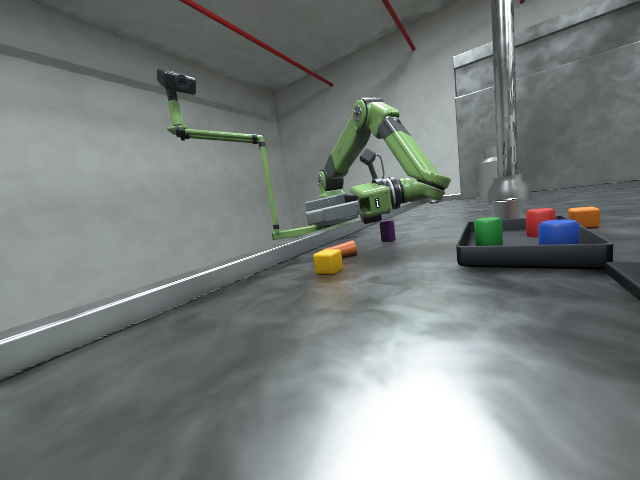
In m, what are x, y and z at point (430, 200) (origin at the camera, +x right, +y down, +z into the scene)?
(0.688, -0.246, 1.583)

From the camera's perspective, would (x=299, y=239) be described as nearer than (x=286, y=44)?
Yes

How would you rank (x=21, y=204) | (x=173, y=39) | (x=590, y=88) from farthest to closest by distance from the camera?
(x=173, y=39) > (x=21, y=204) > (x=590, y=88)

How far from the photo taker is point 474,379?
0.469 feet

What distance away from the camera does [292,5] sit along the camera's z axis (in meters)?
3.894

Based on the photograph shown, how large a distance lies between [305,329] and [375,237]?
45.1cm

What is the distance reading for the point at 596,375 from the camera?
0.134 m

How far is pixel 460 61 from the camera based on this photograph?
1341mm

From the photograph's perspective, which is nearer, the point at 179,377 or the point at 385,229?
the point at 179,377

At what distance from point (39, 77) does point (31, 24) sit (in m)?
0.643

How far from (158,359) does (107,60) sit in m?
5.497

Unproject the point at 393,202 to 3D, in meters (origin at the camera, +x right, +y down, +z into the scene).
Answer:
(0.136, -0.070, 0.472)

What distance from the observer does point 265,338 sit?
0.222 meters

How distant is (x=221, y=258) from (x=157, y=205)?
1.554 m

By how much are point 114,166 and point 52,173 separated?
702 millimetres

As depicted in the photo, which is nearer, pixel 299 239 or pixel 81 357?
pixel 81 357

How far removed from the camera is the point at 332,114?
19.454 feet

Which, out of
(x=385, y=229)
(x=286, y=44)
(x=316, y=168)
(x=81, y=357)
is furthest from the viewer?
(x=316, y=168)

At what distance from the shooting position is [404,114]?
16.724ft

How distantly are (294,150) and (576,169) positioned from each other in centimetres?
618.9

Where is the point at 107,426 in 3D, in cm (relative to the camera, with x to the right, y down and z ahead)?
(-12.4, 10.9, 14.8)

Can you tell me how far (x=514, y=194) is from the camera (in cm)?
96.4

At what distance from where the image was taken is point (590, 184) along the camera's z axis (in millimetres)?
1161
